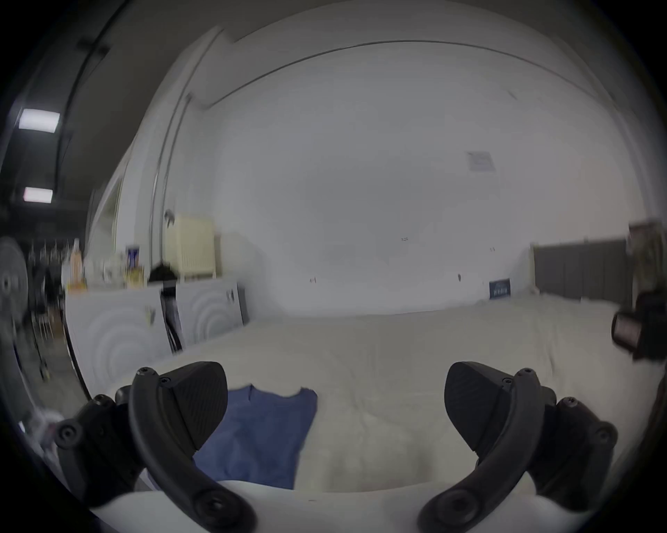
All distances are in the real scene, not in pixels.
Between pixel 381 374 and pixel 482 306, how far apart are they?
32.32 inches

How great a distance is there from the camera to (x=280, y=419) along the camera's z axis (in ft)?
1.141

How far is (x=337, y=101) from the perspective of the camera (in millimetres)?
1299

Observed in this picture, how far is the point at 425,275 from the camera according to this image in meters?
1.171

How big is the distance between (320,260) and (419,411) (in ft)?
3.716

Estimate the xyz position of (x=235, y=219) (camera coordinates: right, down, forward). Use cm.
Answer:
(-87.1, -42.3, 157.8)

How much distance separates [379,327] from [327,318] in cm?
38.8

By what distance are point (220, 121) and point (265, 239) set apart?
1734mm

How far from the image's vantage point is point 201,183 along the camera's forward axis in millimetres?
1727

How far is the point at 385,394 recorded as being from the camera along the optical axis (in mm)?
405

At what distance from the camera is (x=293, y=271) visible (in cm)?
142.4

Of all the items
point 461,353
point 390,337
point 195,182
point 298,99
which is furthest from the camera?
point 195,182

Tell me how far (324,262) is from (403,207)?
643 millimetres

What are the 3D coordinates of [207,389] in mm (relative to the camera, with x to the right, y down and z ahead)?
(-54, 53, 63)

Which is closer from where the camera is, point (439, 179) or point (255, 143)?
point (439, 179)

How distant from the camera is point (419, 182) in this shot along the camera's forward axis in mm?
1168

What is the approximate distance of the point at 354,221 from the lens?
129.5cm

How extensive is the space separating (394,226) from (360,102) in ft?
3.607

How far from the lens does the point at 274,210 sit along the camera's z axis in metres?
1.463

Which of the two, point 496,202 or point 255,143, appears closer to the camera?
point 496,202

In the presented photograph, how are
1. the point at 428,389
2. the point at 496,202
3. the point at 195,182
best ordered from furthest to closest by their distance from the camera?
the point at 195,182
the point at 496,202
the point at 428,389

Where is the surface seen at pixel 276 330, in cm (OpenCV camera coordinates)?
(-31.7, 35.2, 102.3)

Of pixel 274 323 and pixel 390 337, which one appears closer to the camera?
pixel 390 337
